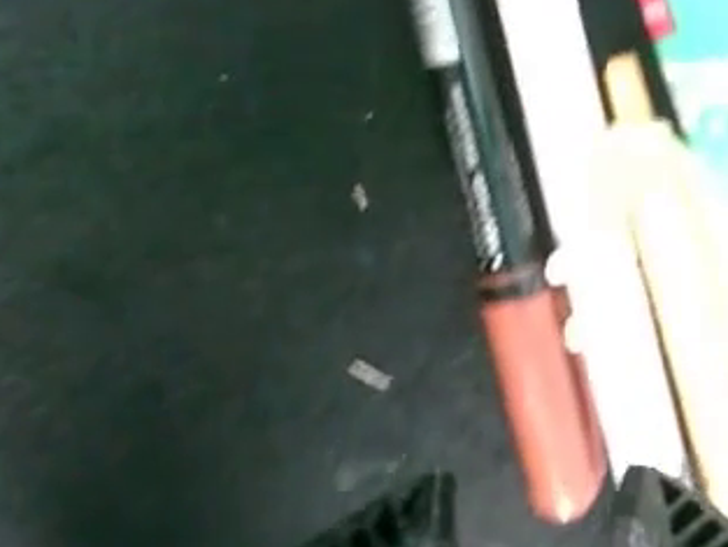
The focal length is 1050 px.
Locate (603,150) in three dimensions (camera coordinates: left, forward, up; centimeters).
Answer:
(-4.0, 17.2, 2.1)

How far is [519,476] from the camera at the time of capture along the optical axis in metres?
0.188

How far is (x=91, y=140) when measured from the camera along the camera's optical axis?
183mm

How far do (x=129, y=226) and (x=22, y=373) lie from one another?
0.100 ft

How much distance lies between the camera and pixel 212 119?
18.3 cm

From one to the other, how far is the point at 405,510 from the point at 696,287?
0.074 meters

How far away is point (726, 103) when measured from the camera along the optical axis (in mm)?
167

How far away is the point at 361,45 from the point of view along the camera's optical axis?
0.179 meters

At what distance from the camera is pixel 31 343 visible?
0.186m

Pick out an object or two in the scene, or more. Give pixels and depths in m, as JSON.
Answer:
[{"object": "teal label", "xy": [705, 29], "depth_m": 0.166}, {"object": "red-capped pen", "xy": [464, 168], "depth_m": 0.175}, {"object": "white pen", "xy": [543, 133], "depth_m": 0.172}, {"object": "pale wooden pencil", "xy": [705, 368], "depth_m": 0.175}]

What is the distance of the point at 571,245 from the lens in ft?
0.572

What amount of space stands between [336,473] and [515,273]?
0.049 meters

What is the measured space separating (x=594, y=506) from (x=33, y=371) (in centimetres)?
10.0

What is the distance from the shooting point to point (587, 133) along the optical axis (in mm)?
172

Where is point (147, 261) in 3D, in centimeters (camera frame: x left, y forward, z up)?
(3.6, 18.5, 0.2)
